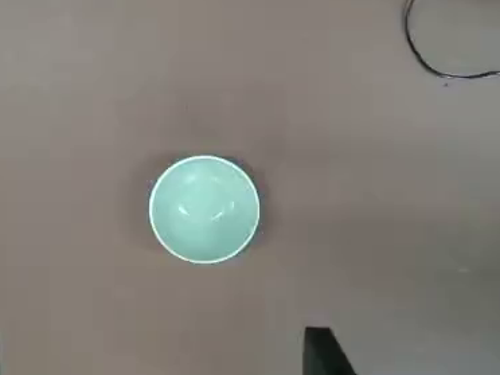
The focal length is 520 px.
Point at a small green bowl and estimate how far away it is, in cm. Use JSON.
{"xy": [204, 209], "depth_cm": 61.8}
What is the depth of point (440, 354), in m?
0.642
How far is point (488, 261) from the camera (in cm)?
62.5
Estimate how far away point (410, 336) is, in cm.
64.0
